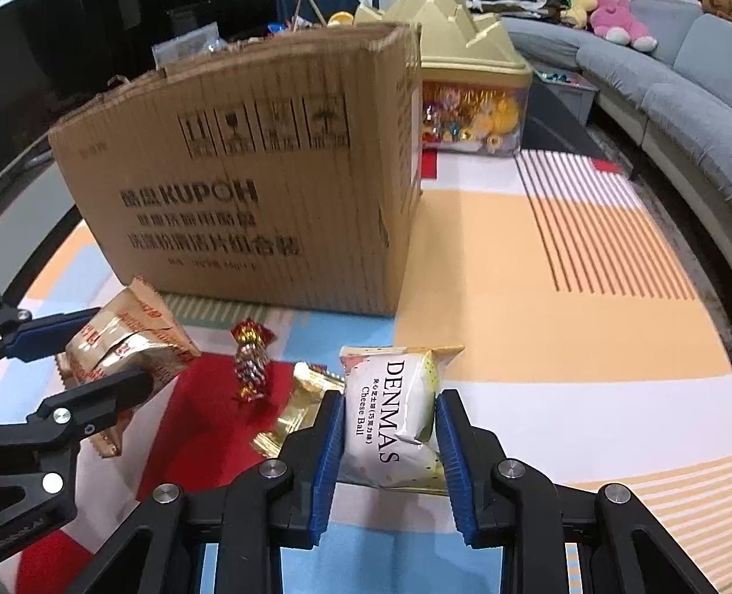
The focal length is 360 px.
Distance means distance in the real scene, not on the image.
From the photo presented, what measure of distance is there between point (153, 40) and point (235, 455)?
72.87 inches

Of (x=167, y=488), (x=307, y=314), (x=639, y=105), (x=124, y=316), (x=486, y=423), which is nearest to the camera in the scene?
(x=167, y=488)

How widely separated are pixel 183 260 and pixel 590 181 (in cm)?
37.6

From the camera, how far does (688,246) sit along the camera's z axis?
769 mm

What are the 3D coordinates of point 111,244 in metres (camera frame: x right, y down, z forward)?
(-0.189, -0.039, 0.220)

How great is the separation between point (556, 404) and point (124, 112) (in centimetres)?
27.2

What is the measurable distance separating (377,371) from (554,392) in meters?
0.11

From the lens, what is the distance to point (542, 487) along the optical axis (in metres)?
0.06

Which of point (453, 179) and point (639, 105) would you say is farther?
point (639, 105)

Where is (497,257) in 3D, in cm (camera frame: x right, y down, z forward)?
(9.3, -2.9, 24.6)

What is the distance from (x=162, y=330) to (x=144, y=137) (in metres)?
0.10

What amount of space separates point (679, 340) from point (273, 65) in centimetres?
28.3

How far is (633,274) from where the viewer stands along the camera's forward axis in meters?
0.22

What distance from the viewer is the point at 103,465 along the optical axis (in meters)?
0.16

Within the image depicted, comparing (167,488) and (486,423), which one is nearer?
(167,488)

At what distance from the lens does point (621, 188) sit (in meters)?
0.30

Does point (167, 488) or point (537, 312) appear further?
point (537, 312)

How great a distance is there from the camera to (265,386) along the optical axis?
0.19 meters

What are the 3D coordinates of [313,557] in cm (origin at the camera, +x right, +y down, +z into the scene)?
(-2.6, 11.6, 13.2)

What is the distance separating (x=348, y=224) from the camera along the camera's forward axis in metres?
0.17

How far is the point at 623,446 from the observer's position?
0.471 feet

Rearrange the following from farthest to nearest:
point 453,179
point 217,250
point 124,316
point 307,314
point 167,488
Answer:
point 453,179 > point 307,314 > point 217,250 > point 124,316 > point 167,488

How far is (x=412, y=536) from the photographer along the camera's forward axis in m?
0.14
